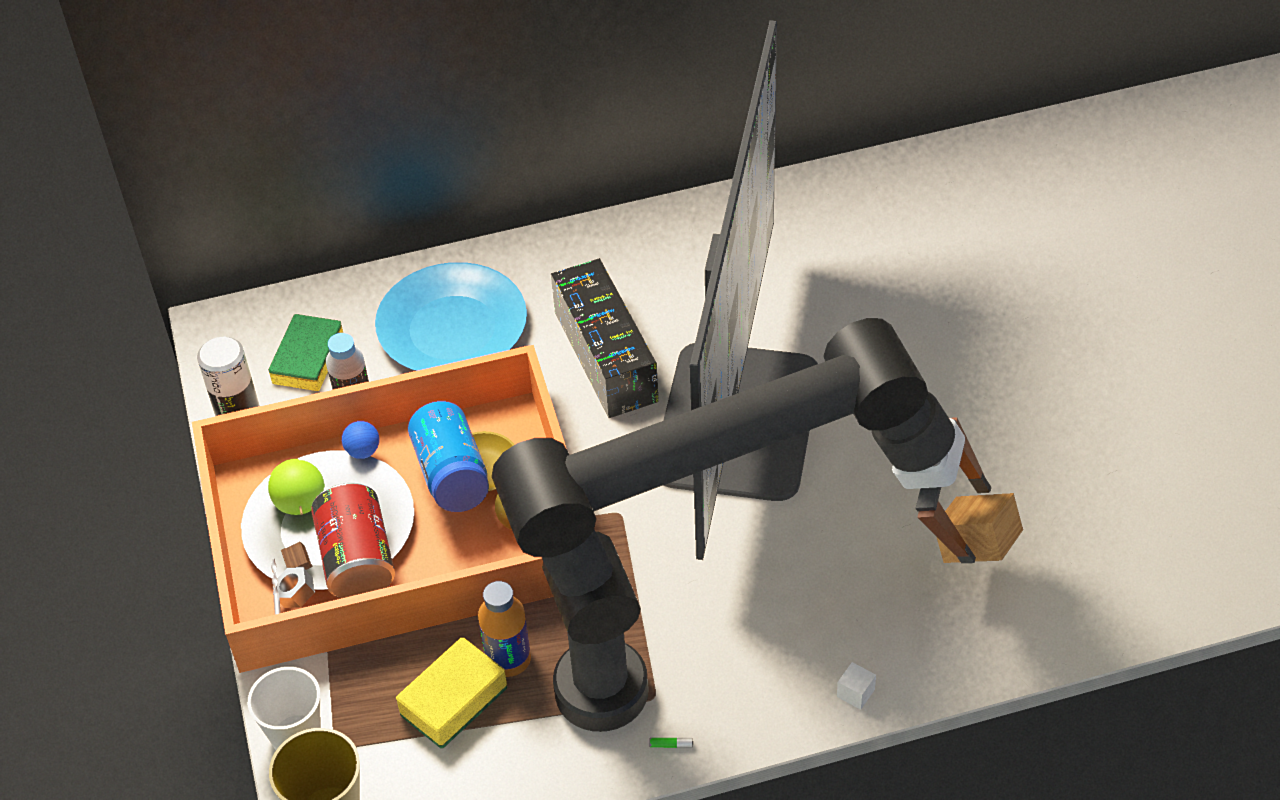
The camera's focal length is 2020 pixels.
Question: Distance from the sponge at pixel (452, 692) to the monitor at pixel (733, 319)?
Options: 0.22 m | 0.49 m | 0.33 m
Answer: 0.49 m

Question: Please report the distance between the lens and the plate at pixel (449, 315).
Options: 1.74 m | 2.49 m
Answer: 2.49 m

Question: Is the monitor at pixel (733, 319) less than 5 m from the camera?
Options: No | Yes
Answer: Yes

